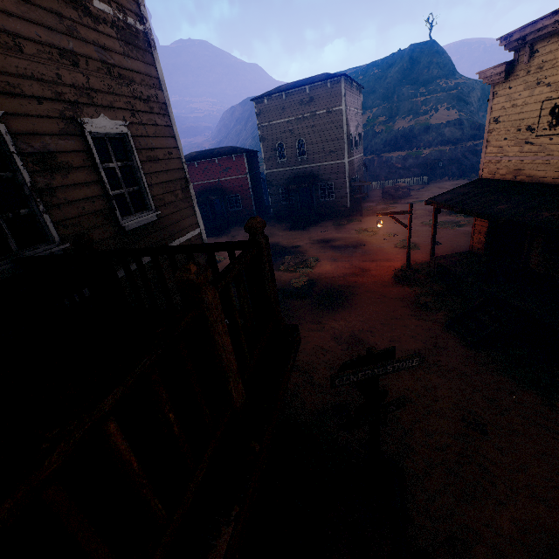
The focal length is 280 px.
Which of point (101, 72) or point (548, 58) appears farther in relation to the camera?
point (548, 58)

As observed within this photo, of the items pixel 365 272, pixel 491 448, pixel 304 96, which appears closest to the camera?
pixel 491 448

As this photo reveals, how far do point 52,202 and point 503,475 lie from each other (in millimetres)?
9154

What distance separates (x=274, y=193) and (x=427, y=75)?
4519 centimetres

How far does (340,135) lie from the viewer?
2342 centimetres

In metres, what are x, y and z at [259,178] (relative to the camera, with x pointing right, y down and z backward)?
(-2.41, -12.40, -34.34)

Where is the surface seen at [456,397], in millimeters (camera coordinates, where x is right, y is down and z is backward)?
(4635, 3101, -7324)

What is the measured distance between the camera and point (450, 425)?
6.66m

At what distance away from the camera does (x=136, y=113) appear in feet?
17.0

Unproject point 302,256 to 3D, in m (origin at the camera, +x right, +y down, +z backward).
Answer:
(1.48, -1.48, -17.91)

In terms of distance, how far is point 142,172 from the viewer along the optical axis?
5211mm

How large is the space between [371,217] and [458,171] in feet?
64.1

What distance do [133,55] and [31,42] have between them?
197 cm

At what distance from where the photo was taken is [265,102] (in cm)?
2478

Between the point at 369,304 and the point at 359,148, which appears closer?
the point at 369,304

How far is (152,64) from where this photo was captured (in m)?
5.58

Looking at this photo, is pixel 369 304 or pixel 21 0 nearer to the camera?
pixel 21 0

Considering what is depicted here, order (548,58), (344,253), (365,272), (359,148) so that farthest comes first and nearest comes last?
(359,148) → (344,253) → (365,272) → (548,58)

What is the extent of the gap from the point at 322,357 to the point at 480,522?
525 cm

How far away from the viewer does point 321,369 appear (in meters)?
8.98

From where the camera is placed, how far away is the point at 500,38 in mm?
9523

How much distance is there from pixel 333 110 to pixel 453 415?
2343cm

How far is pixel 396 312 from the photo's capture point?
11.3 meters
